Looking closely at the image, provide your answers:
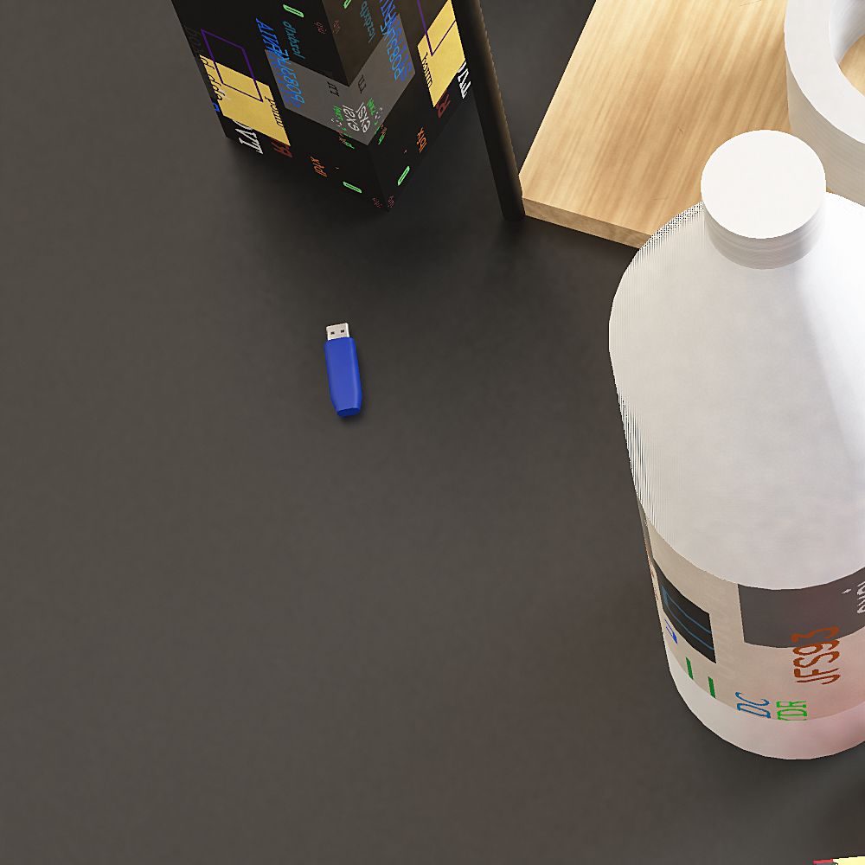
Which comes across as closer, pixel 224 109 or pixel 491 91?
pixel 491 91

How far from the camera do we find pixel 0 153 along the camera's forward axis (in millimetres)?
1091

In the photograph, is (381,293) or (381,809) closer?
(381,809)

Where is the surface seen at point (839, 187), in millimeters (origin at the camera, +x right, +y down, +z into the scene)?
(145, -87, 1011)

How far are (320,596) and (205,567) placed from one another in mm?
44

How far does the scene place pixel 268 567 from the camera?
1.003m

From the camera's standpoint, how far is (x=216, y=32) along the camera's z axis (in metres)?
0.997

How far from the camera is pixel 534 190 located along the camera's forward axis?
3.400 ft

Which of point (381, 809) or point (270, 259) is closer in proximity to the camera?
point (381, 809)

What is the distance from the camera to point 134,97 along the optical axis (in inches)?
43.06

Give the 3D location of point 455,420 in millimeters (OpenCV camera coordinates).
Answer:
(8, -4, 1017)

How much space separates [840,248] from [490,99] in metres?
0.282

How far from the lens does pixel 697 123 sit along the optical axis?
1.038m

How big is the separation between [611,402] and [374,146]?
0.125 metres

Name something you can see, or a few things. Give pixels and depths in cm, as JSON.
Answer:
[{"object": "bottle", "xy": [754, 445], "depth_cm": 73.2}]

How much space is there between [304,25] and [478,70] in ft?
0.198

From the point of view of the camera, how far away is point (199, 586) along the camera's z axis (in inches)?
39.51

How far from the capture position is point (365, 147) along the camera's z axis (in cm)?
101.4
